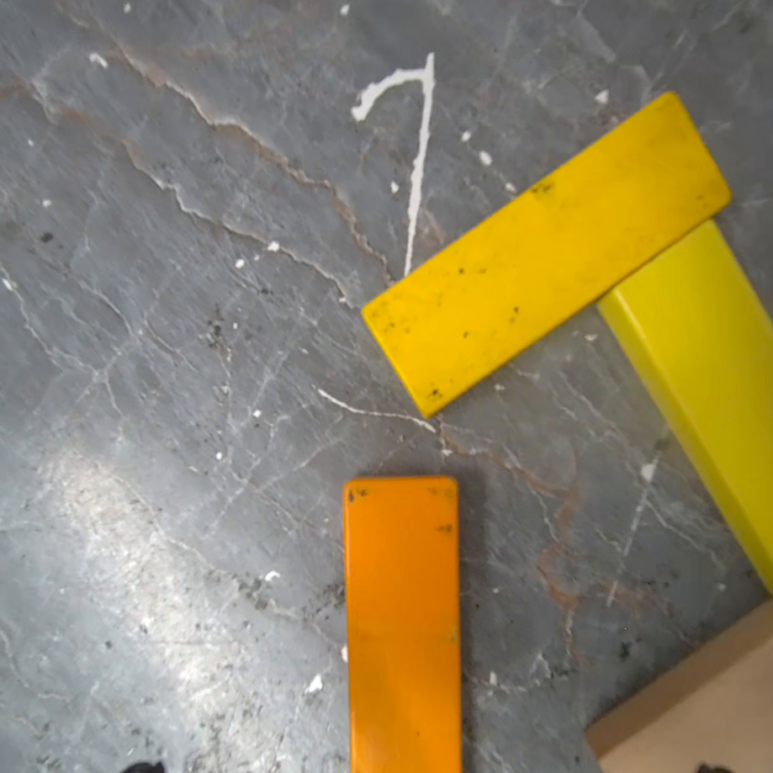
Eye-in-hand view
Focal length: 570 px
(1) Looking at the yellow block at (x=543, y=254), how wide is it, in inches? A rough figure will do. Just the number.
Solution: 1
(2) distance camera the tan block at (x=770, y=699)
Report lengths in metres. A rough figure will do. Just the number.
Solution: 0.14
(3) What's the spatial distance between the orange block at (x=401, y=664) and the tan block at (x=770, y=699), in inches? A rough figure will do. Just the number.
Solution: 4
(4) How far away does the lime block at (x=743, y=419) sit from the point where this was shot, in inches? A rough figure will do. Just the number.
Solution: 5
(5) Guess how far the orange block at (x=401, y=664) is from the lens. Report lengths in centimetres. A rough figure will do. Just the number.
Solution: 14
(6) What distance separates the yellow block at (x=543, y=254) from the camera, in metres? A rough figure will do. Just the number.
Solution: 0.13
